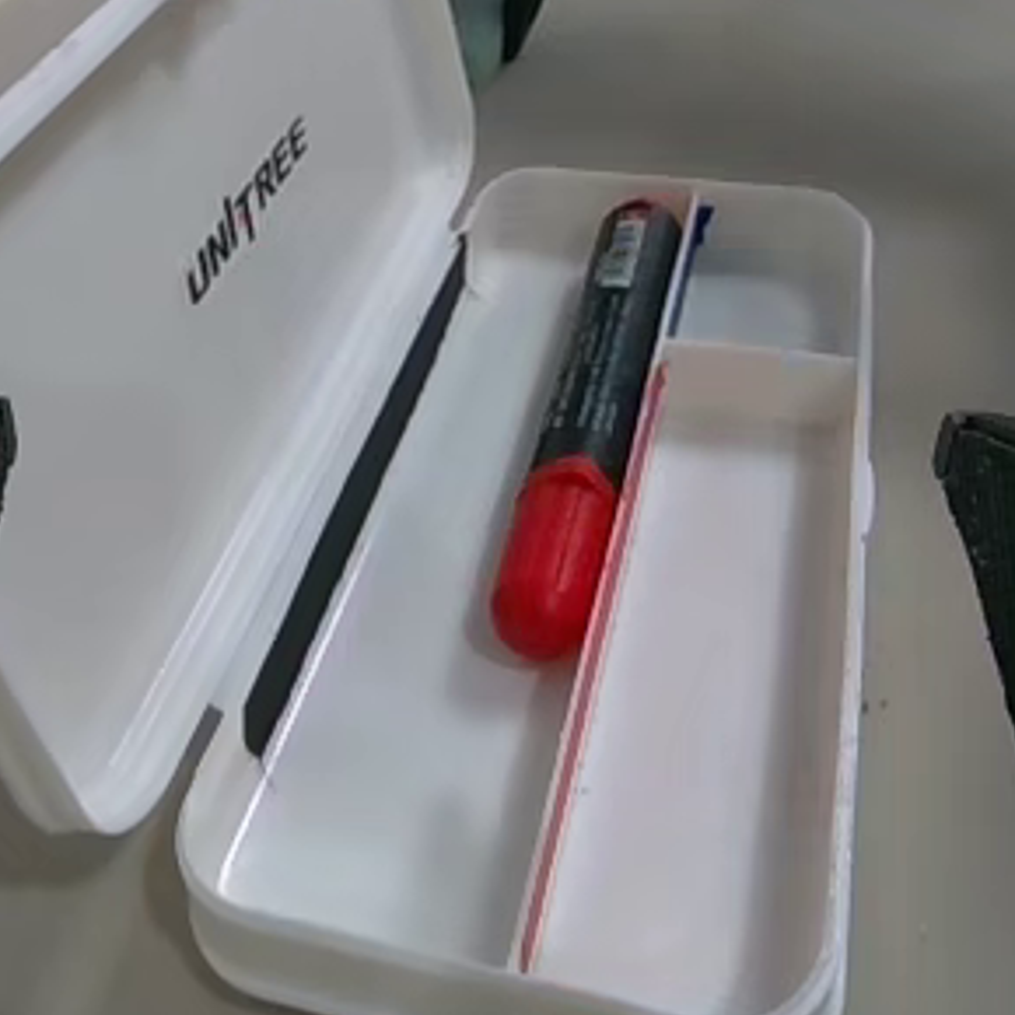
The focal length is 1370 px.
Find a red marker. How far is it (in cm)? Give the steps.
Position in the image: (572, 446)
Opposite edges: (548, 419), (633, 442)
Size in pixels = √((633 - 548)² + (442 - 419)²) = 88 px
True size ≈ 1.5 cm
Distance = focal length × true size / size in pixels = 1370 × 1.5 / 88 = 23.4 cm
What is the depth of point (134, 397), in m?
0.18
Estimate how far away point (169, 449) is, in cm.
18.4
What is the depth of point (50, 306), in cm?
16.0
